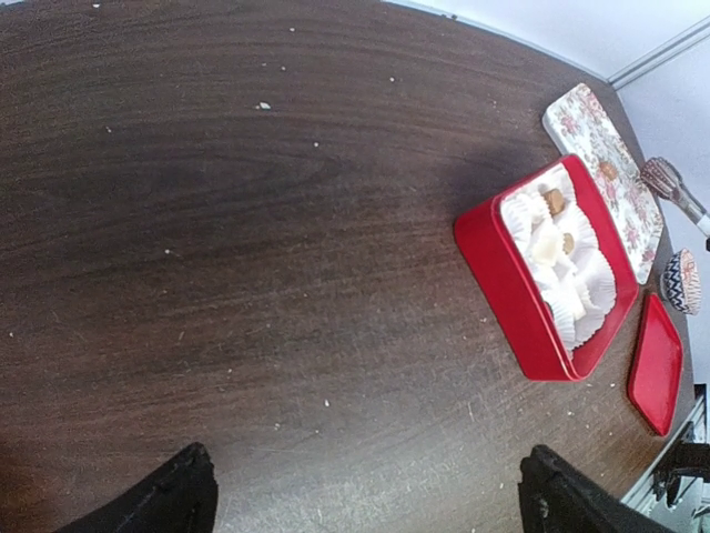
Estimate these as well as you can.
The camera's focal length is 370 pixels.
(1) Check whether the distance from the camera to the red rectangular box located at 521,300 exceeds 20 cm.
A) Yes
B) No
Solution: A) Yes
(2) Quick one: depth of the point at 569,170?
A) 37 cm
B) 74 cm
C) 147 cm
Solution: A) 37 cm
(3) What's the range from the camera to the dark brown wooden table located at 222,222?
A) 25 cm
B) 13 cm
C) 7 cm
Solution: A) 25 cm
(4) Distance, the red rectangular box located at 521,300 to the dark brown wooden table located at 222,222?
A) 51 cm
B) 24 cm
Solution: B) 24 cm
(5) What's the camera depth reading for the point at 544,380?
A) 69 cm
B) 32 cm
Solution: B) 32 cm
